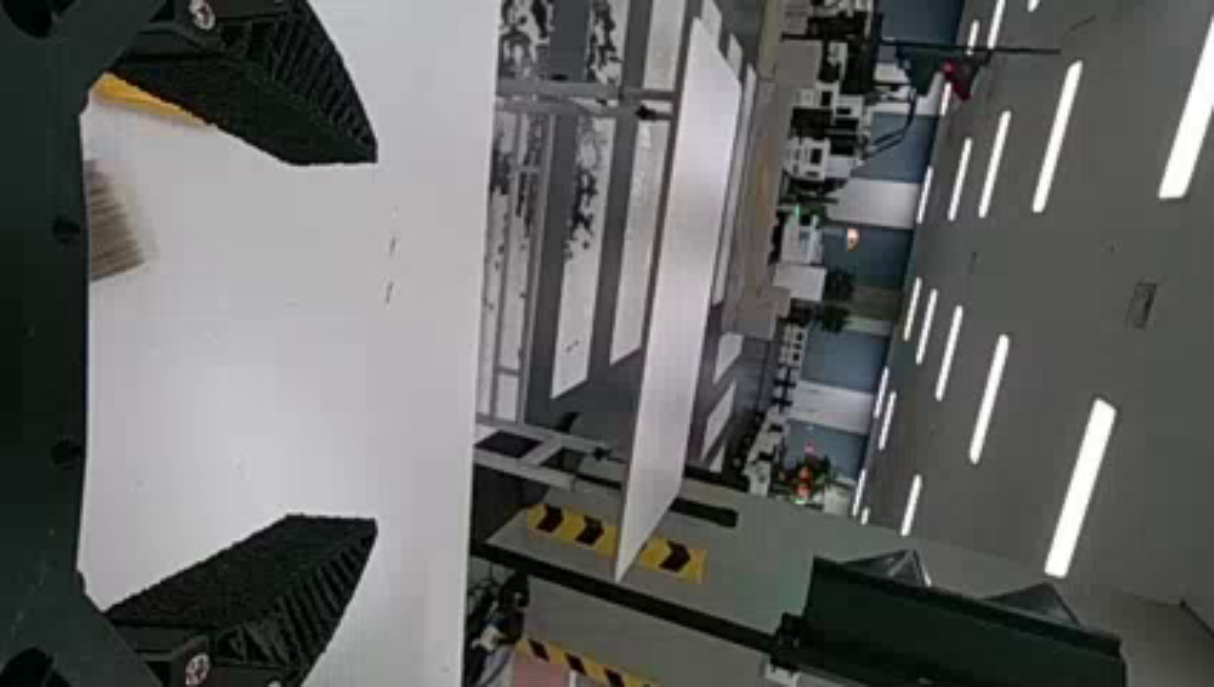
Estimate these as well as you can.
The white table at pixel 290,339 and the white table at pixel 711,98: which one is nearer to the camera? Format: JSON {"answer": "white table at pixel 290,339"}
